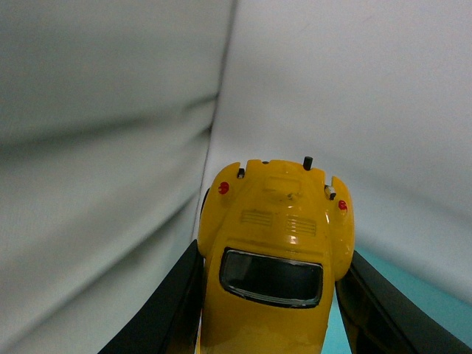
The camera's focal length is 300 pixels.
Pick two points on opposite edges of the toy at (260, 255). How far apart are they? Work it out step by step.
True span ≈ 3.9 cm
Edges: (203, 256), (352, 255)
Apparent span = √((352 − 203)² + (256 − 255)²) = 149 px
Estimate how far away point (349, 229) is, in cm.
7.7
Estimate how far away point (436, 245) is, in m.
0.262
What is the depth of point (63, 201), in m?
0.168
